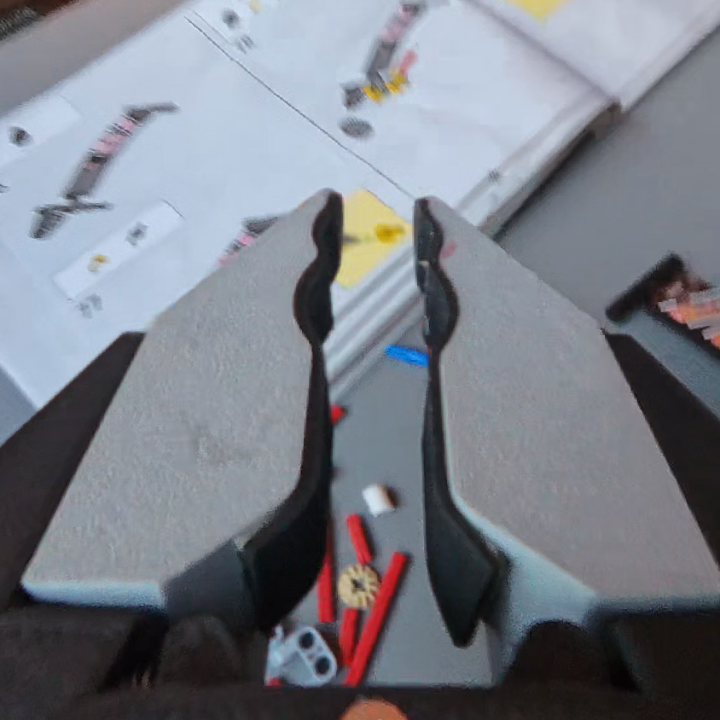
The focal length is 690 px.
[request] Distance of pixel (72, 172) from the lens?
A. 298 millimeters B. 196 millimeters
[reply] A
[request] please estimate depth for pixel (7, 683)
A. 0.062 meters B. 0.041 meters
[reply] A
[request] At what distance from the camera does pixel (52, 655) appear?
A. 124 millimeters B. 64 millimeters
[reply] B
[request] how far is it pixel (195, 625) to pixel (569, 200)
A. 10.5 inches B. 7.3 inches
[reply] A
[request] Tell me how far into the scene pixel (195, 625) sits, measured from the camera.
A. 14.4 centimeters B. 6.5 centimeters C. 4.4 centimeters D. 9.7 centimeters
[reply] B
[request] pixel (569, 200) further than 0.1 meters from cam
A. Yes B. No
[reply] A
